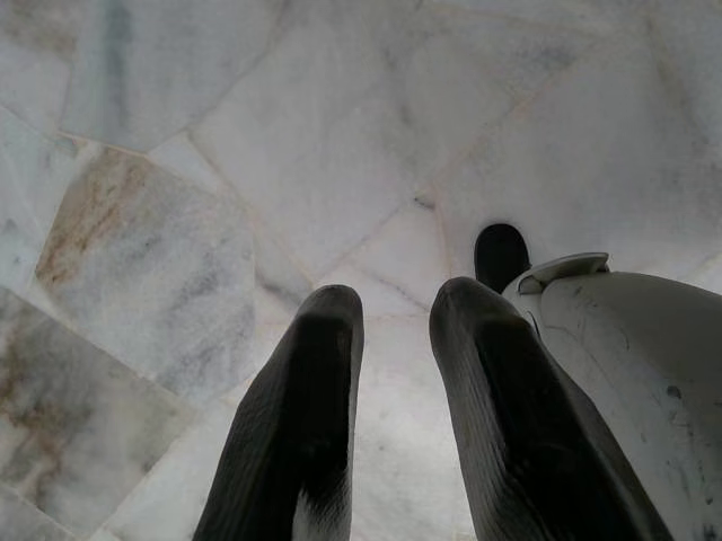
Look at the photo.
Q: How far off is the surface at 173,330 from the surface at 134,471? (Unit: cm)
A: 26cm
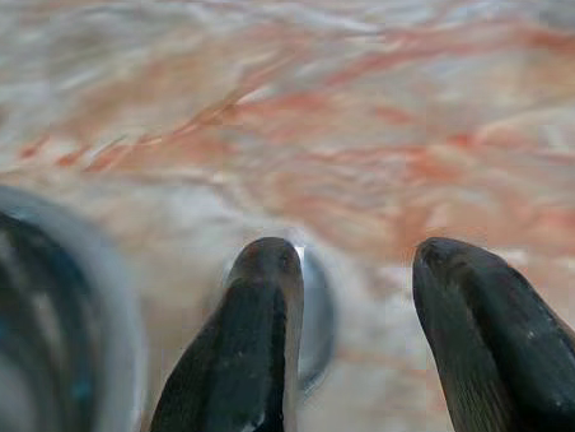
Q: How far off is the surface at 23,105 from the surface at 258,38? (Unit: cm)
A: 17cm
